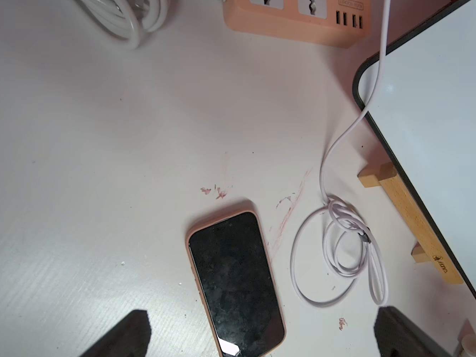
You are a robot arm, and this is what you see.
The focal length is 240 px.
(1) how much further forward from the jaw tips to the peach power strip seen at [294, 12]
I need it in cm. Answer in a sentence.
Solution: Moving straight along its axis, the tool tip reaches the level of the peach power strip seen at [294, 12] after 20.8 centimeters.
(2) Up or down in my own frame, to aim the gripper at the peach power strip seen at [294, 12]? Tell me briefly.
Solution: It's up in the gripper's frame.
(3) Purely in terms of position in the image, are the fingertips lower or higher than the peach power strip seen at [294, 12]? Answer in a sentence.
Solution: In the image, the fingertips appear lower than the peach power strip seen at [294, 12].
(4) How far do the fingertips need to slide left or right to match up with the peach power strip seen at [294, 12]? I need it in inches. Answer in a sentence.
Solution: For the fingers to line up with the peach power strip seen at [294, 12], the hand should shift 1.2 inches to the right.
